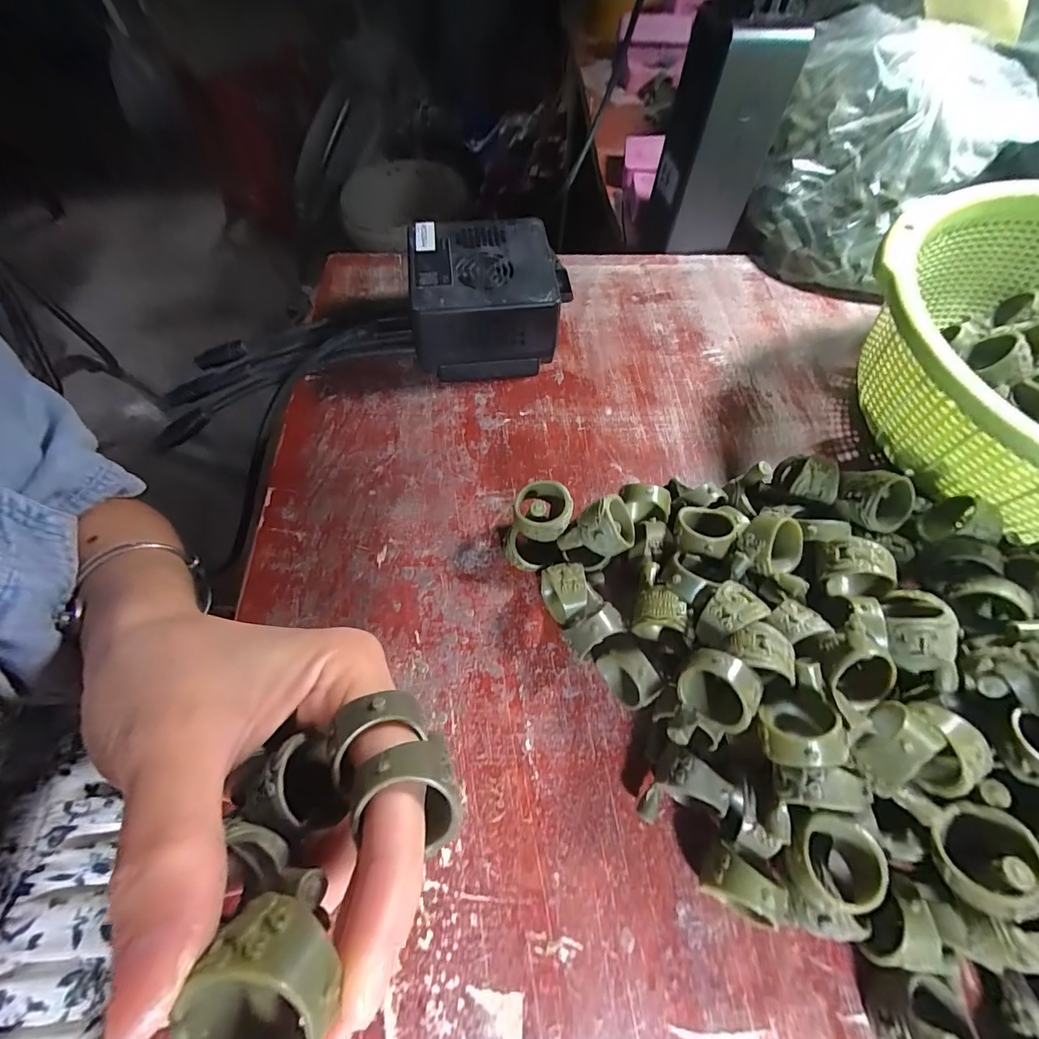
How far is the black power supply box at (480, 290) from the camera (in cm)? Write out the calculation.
Edges: (408, 297), (572, 297)
Physical size ≈ 9.4 cm
Apparent size = 572 − 408 = 164 px
Focal length ≈ 460 px
Distance = focal length × physical size / apparent size = 460 × 9.4 / 164 = 26.4 cm
